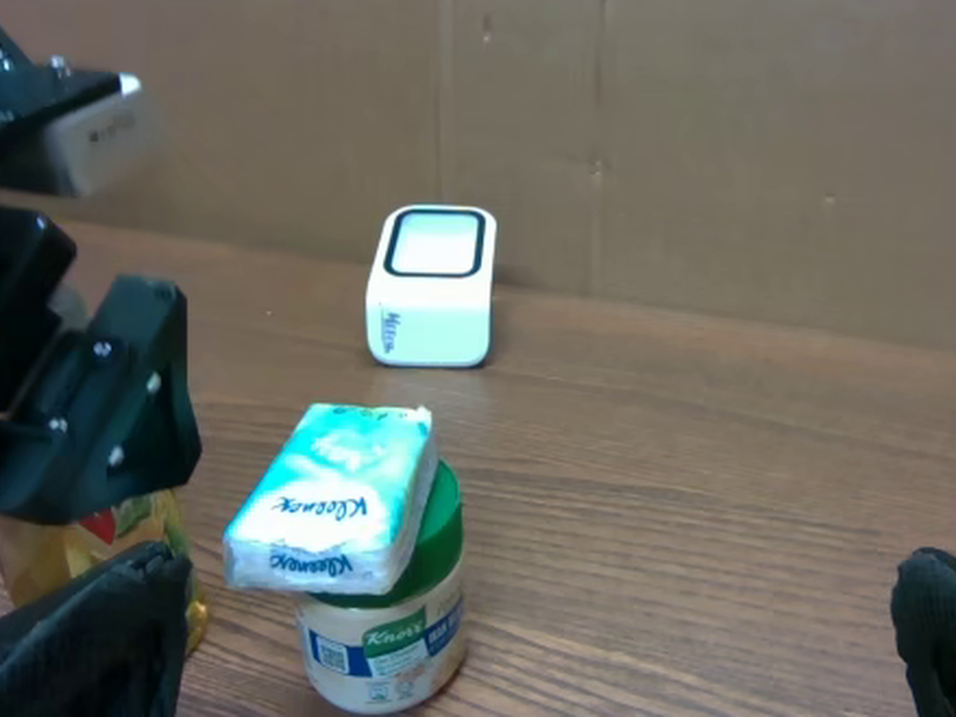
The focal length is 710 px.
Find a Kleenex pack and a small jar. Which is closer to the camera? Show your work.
Kleenex pack: at (325, 528), depth ~ 21.1 cm
Small jar: at (382, 639), depth ~ 25.0 cm
Depths: 21.1 < 25.0
Closer to the camera: Kleenex pack
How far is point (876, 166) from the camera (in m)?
0.546
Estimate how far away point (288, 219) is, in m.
0.736
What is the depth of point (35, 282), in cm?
17.2
